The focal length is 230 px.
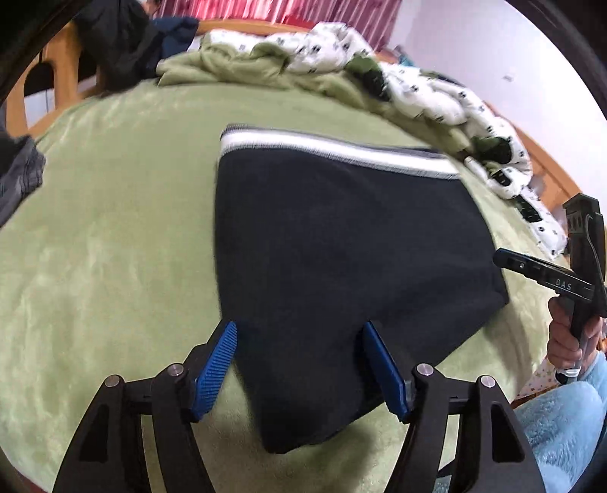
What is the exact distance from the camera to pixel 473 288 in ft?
0.556

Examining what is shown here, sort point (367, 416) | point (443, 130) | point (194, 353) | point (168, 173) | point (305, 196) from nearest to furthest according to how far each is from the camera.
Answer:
point (194, 353), point (367, 416), point (305, 196), point (168, 173), point (443, 130)

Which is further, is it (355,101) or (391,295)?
(355,101)

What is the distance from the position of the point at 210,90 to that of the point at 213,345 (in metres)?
0.650

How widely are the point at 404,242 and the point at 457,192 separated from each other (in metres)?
0.163

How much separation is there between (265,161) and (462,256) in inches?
8.06

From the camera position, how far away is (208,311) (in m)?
0.138

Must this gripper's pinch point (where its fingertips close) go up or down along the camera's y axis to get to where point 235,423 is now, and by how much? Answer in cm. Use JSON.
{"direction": "down", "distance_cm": 5.2}

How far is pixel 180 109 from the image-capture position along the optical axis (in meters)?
0.343

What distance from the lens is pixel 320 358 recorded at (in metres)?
0.112

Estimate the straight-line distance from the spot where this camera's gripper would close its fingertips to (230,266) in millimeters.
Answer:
57

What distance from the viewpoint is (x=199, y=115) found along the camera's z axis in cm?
33.0

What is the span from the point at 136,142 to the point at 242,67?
46.7 cm

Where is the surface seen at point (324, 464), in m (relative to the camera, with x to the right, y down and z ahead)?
(0.014, 0.116, 0.098)

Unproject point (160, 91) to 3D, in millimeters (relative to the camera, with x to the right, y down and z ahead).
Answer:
(-383, -474, 424)

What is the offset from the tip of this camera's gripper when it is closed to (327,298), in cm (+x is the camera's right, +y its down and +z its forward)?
(1.6, -1.5, 0.2)

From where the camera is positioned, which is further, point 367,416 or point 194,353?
point 367,416

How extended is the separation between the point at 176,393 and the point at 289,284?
0.287 ft

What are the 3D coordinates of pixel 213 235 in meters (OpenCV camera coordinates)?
(-0.069, -0.023, 0.176)

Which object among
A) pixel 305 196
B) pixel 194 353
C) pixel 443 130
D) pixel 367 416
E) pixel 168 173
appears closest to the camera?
pixel 194 353

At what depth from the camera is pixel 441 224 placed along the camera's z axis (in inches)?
8.09

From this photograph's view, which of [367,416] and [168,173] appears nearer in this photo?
[367,416]

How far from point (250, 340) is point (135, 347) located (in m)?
0.073

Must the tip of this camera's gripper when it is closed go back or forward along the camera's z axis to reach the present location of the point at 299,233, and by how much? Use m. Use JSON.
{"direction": "forward", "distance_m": 0.025}

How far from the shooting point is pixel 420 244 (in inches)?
7.08

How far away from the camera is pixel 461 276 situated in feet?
0.556

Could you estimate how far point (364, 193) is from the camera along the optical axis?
196 mm
